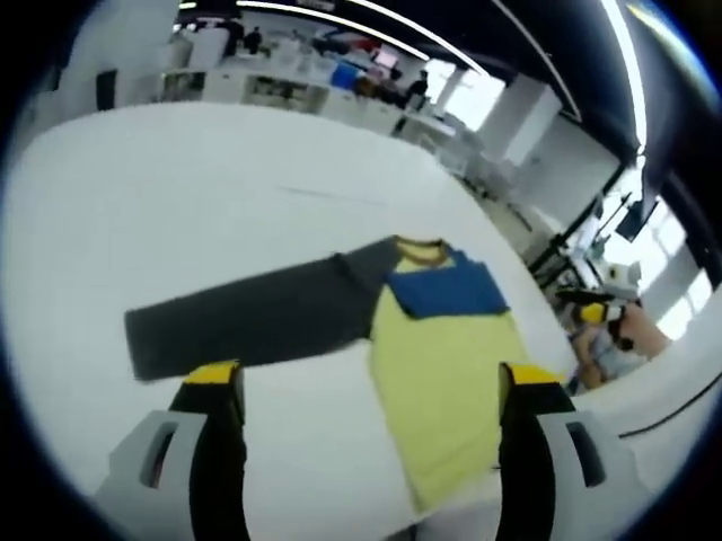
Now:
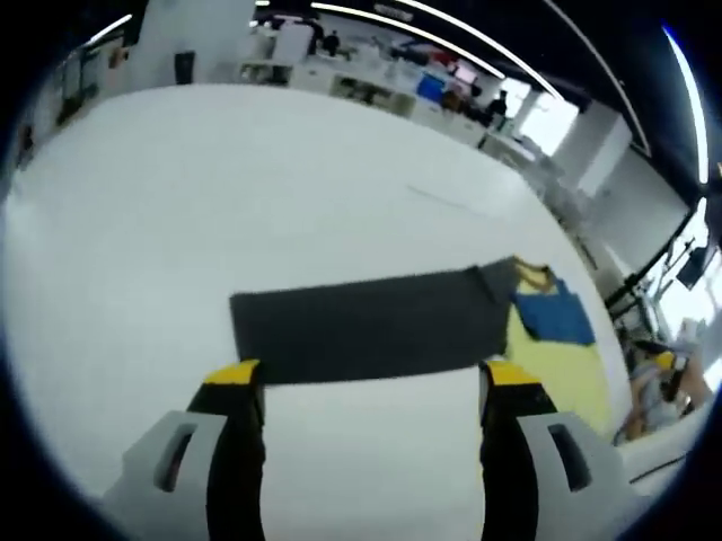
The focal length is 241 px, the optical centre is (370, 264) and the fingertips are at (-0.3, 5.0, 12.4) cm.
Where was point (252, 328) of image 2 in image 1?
[142, 338]
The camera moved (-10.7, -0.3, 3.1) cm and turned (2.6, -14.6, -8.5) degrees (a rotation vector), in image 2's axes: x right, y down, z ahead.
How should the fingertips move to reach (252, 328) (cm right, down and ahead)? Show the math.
In image 1: (142, 338)
Lens distortion: too large to triangulate
Depth by eye ≈ 18.8 cm
Right of the camera ≈ -10.4 cm
Down from the camera ≈ 5.6 cm
From the fingertips = (right, down, depth) - fingertips = (-10.4, 5.6, 18.8) - (-0.3, 5.0, 12.4) = (-10.1, 0.6, 6.4) cm
If I closed now, would that point be between the fingertips? no
